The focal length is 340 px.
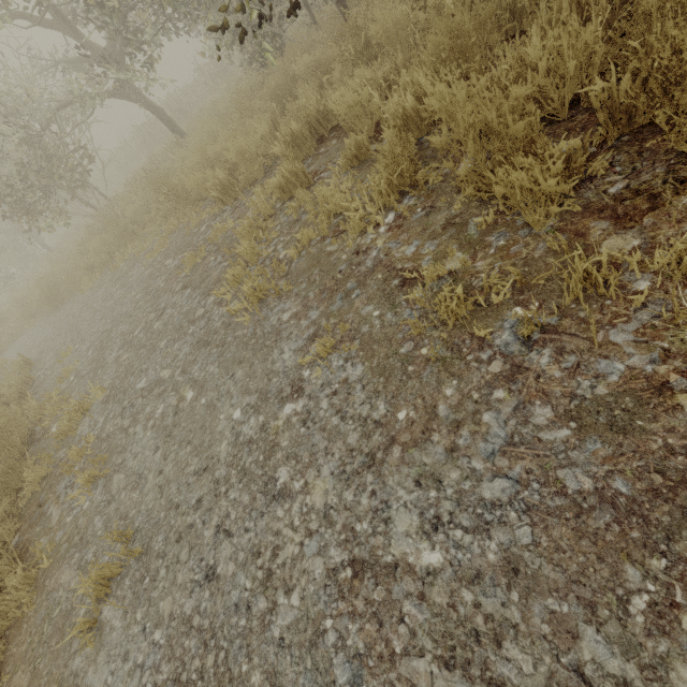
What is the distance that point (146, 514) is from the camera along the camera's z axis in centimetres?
227

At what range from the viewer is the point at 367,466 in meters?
1.56

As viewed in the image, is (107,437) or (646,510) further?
(107,437)

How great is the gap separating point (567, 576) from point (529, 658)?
0.24 m

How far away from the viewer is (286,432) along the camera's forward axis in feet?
6.46

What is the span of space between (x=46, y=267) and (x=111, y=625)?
1706 centimetres

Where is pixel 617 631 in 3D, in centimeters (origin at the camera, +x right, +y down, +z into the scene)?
(71, 75, 89)

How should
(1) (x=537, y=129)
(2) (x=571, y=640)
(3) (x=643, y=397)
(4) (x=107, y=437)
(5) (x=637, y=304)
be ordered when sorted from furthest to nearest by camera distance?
(4) (x=107, y=437), (1) (x=537, y=129), (5) (x=637, y=304), (3) (x=643, y=397), (2) (x=571, y=640)

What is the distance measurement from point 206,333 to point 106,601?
2069mm

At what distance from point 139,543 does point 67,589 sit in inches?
27.9

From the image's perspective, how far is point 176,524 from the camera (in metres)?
2.05

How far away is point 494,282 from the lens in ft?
5.67

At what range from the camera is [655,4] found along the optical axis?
5.46 feet

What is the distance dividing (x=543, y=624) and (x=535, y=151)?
2.10 meters

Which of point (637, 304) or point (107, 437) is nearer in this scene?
point (637, 304)

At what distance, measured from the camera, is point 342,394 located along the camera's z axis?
1.88 metres

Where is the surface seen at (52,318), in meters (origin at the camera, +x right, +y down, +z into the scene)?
(-8.07, -0.70, 9.51)

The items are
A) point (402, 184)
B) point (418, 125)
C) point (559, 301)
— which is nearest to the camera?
point (559, 301)

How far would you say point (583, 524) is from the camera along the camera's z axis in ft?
3.42

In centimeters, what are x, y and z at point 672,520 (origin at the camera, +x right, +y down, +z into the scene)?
(90, 49, 94)

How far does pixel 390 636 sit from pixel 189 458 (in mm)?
1703

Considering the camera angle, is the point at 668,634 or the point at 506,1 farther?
the point at 506,1

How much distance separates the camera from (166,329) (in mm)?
3984
